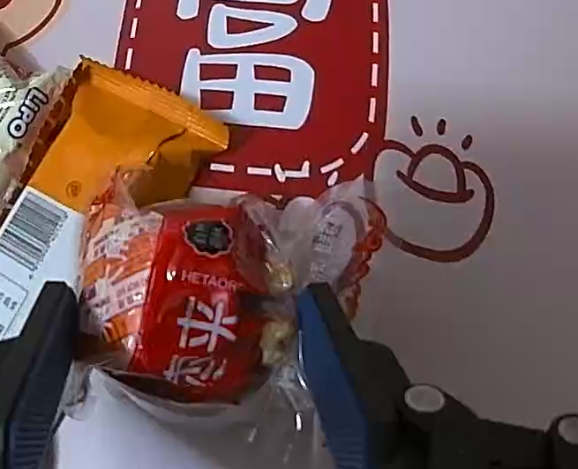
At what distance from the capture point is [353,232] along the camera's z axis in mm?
153

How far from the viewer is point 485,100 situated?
0.170 metres

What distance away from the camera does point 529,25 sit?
18.0 cm

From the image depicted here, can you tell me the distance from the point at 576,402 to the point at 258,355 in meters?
0.106

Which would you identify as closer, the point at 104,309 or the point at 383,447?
the point at 383,447

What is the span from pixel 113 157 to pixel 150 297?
5.0 cm

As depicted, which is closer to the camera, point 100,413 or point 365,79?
point 100,413

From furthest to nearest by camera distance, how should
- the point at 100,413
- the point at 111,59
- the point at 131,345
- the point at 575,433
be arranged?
1. the point at 111,59
2. the point at 100,413
3. the point at 131,345
4. the point at 575,433

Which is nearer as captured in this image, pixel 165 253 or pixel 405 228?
pixel 165 253

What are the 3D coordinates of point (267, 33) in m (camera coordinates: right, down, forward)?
(-0.006, -0.067, 0.171)

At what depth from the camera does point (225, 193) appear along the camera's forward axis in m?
0.156

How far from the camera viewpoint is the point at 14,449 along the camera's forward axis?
7.0 centimetres

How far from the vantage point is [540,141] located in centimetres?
16.7

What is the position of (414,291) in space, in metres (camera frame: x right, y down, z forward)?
(0.036, 0.017, 0.152)

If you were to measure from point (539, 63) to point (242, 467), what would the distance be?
0.539 ft

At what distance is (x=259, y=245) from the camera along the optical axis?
4.73 inches

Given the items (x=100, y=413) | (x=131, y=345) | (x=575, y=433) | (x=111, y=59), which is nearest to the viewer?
(x=575, y=433)

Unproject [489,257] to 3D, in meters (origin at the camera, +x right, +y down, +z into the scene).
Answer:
(0.061, 0.009, 0.156)

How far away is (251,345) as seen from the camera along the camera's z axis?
11.2 cm

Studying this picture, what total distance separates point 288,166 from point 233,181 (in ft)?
0.055

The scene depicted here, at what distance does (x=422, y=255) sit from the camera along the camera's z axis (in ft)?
0.508

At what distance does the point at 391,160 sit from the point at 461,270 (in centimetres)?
4.0

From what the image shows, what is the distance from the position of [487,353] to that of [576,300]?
0.036 m
